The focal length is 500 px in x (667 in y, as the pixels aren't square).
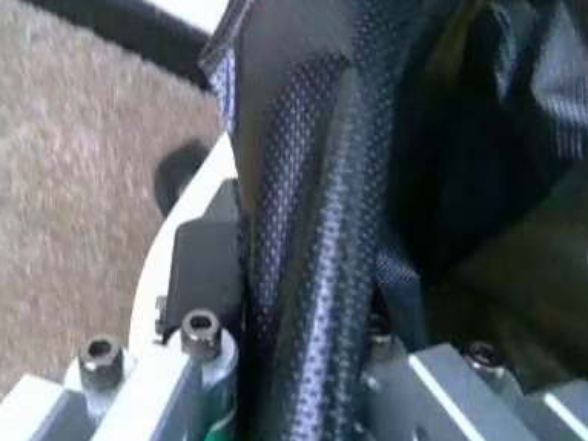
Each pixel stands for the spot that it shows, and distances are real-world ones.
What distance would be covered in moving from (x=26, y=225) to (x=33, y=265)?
0.077 feet

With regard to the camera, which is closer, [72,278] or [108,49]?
[72,278]

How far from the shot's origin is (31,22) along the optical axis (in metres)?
0.380

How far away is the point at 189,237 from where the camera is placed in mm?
116

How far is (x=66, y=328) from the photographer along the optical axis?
347 millimetres

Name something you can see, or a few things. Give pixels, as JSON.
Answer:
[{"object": "garbage bag", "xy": [317, 257]}]

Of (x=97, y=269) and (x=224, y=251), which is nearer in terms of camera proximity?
(x=224, y=251)

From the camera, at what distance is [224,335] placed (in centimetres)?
9.7

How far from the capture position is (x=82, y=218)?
0.371m

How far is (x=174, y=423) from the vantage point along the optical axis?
0.074 meters

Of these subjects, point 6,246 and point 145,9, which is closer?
point 6,246

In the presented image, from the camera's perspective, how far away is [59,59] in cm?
38.6

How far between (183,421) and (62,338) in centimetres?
30.9

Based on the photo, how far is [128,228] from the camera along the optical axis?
39.0 cm

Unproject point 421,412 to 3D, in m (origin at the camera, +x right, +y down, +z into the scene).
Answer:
(0.020, 0.023, 0.083)

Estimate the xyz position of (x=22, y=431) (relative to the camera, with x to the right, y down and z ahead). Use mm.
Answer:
(-39, 23, 66)

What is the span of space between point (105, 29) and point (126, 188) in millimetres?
105

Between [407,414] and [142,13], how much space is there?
0.368 meters
